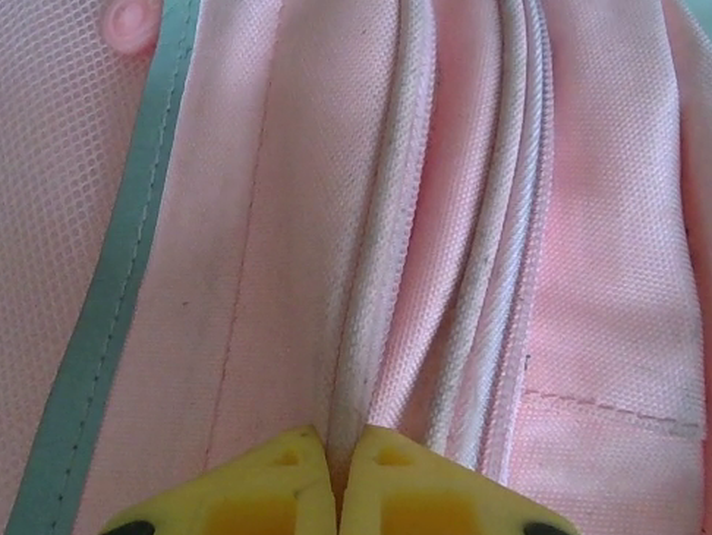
Input: Let me know the depth of the spot at pixel (x=591, y=160). Report lengths in cm. Roughly is fine.
Output: 14 cm.
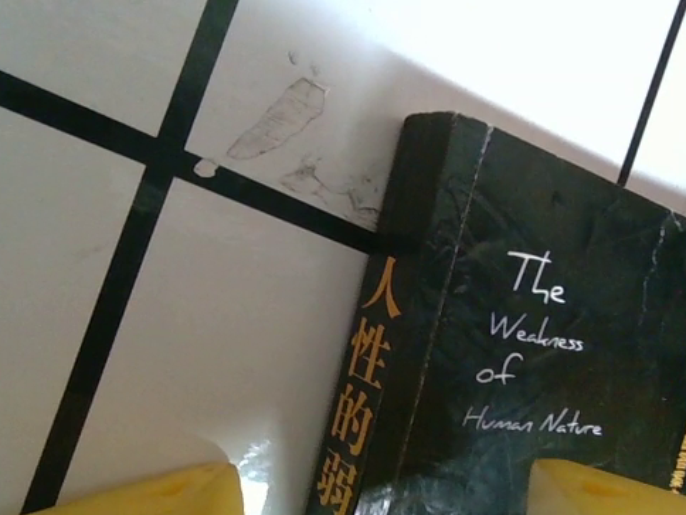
Input: Let me know the depth of the spot at pixel (x=329, y=102). Report lengths in cm. Roughly is fine.
Output: 9 cm.
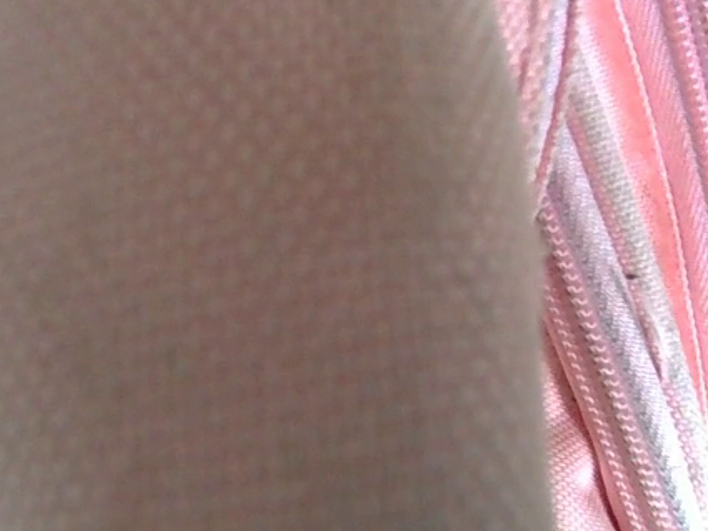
Input: Let me know the depth of the spot at pixel (x=250, y=460). Report lengths in cm. Roughly is fine.
Output: 5 cm.
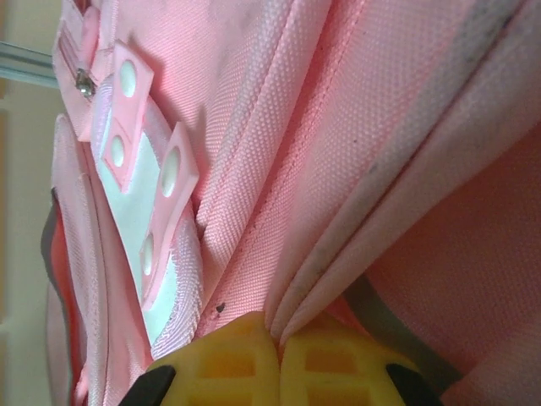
Input: Let me know the depth of the spot at pixel (x=221, y=144). Report lengths in cm. Roughly is fine.
Output: 9 cm.
